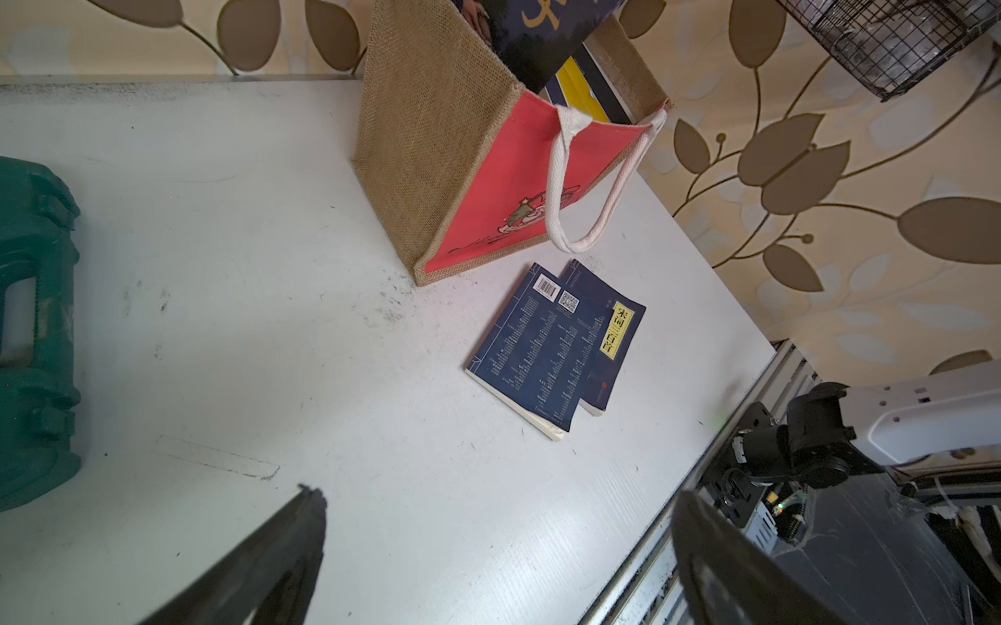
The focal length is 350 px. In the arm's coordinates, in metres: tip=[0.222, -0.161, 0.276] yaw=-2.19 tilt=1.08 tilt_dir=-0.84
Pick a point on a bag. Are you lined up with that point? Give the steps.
Bag: pixel (509, 178)
Where the gripper would land if lowered vertically: (383, 535)
Offset right in the image: about 0.048 m
Offset up in the image: about 0.263 m
Image right, in the arm's axes = (cos(yaw), sin(yaw)) = (cos(-2.19), sin(-2.19)) = (-0.580, -0.814)
Image up, in the arm's axes = (-sin(yaw), cos(yaw)) = (0.814, -0.580)
Move = offset right * image right + offset up * image up = 0.048 * (-0.580, -0.814) + 0.263 * (0.814, -0.580) = (0.186, -0.192) m
New position = tip + move = (0.222, -0.161) + (0.186, -0.192) = (0.408, -0.353) m
Length of the move = sqrt(0.186^2 + (-0.192)^2) = 0.267 m
Lined up (within 0.02 m)? 0.267 >= 0.02, so no
